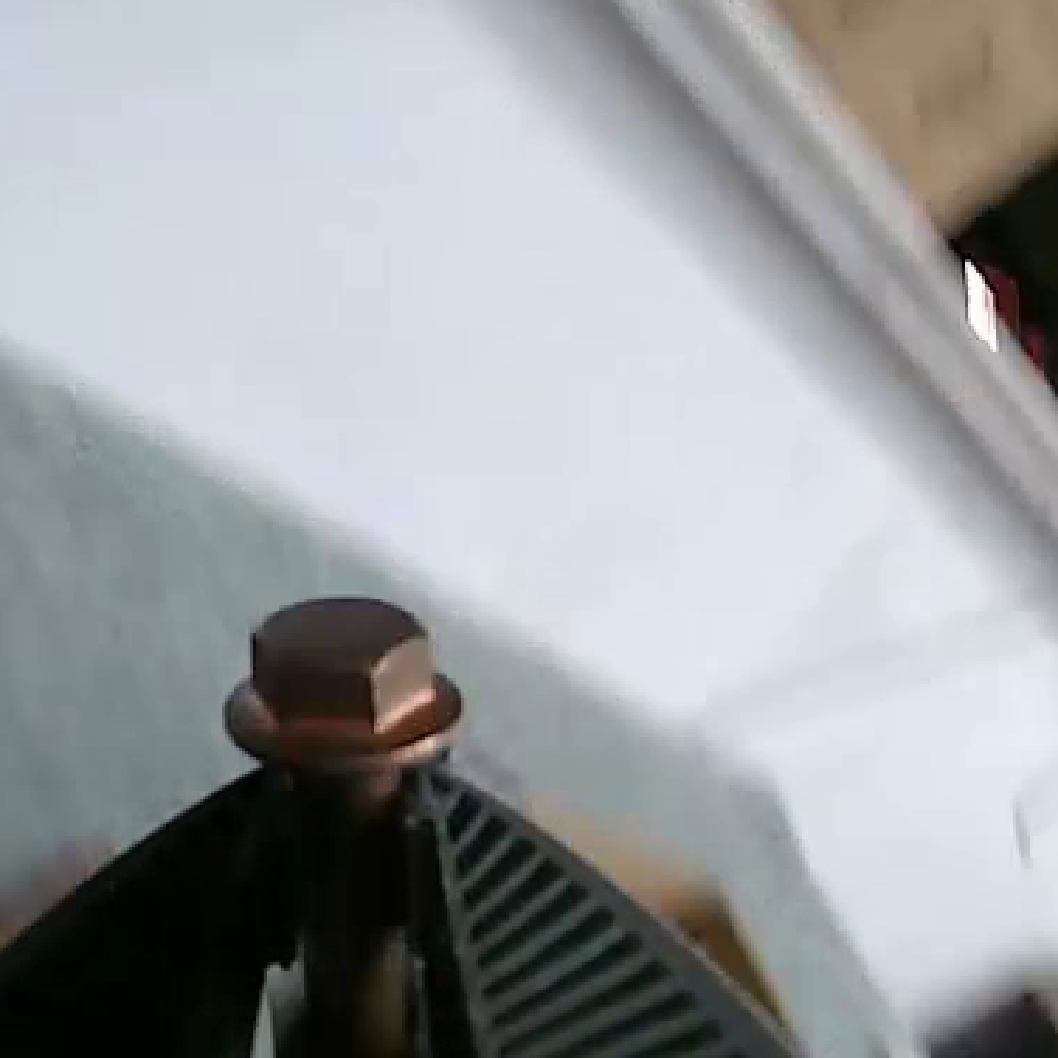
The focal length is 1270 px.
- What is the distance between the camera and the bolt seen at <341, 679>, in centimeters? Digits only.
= 12
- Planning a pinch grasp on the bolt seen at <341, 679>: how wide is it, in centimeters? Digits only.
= 2
